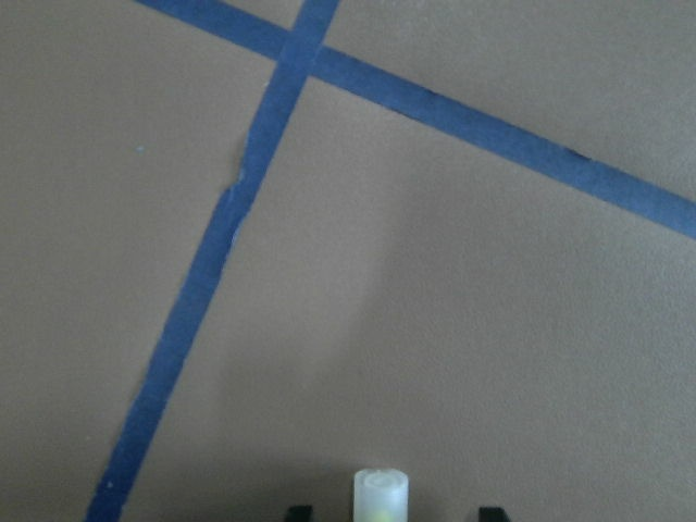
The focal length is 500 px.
> need distance the spot at (552,146) to the spot at (352,331)
Answer in inches.
3.3 inches.
> Tell me the distance between the camera and the spot at (146,256). Answer in inches.
6.1 inches.
> Need depth of the spot at (552,146) from the camera. Answer in inches.
6.1 inches.
> How far are the spot at (78,153) and the spot at (190,199) from each other in inches?
1.5 inches.
